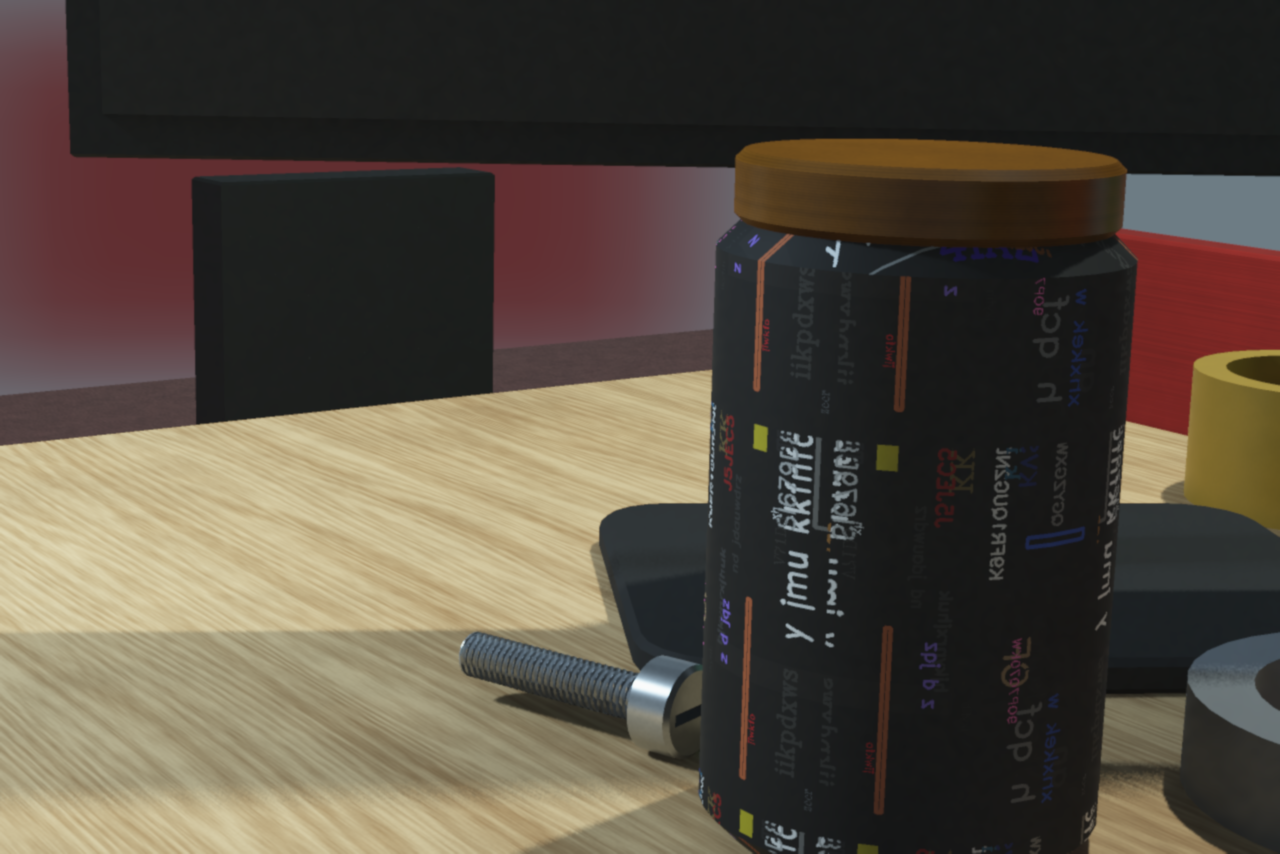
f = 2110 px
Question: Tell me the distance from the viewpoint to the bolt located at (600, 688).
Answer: 19.9 inches

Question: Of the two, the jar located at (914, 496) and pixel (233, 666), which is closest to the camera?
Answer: the jar located at (914, 496)

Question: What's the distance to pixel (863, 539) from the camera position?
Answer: 16.1 inches

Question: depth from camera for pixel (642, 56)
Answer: 23.0 inches

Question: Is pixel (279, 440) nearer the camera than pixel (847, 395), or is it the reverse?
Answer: pixel (847, 395)

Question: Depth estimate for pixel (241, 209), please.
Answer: 107.9 inches

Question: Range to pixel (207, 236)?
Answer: 109.0 inches

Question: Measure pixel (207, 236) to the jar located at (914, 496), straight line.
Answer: 96.8 inches

